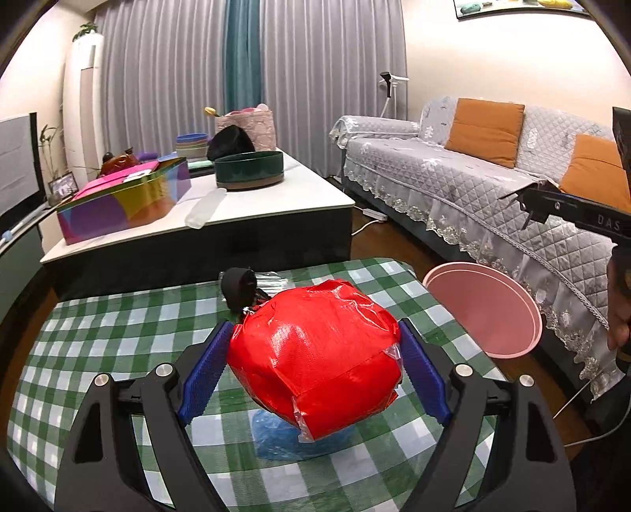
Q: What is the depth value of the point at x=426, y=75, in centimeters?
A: 156cm or so.
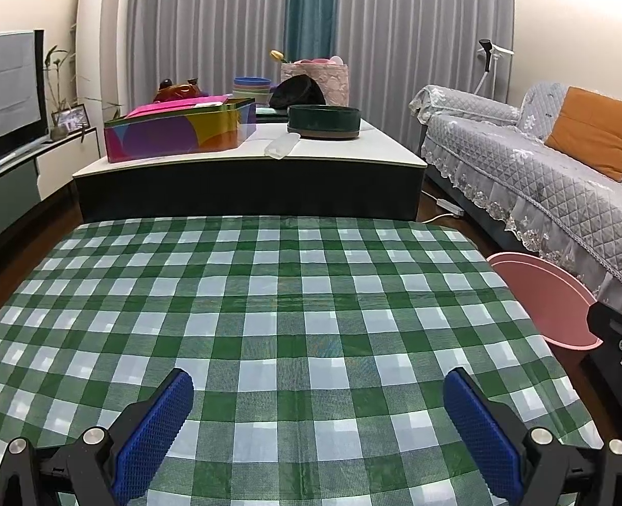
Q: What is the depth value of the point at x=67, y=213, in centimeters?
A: 135cm or so.
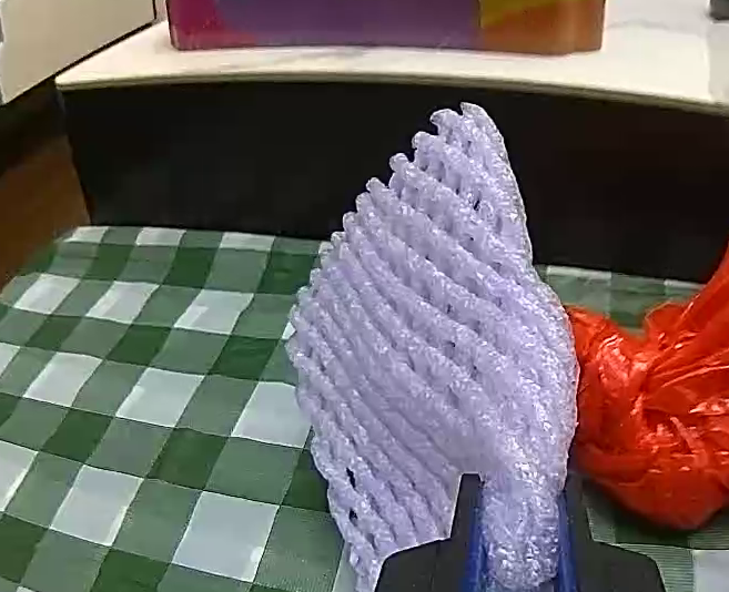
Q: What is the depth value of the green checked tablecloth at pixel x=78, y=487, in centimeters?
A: 25cm or so.
